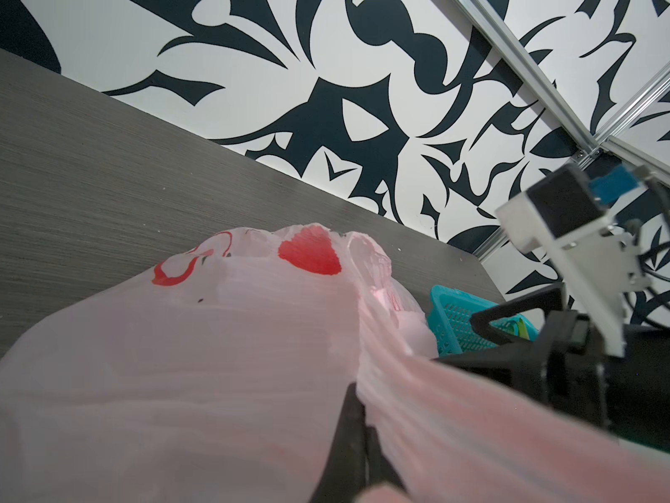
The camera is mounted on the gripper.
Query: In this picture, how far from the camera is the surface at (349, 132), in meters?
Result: About 0.578 meters.
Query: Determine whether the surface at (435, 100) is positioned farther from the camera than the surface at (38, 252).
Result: yes
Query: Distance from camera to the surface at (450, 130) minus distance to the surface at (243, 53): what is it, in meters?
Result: 0.153 meters behind.
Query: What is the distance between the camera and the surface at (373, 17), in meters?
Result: Estimated at 0.457 meters.
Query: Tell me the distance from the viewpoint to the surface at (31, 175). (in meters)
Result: Roughly 0.305 meters from the viewpoint.
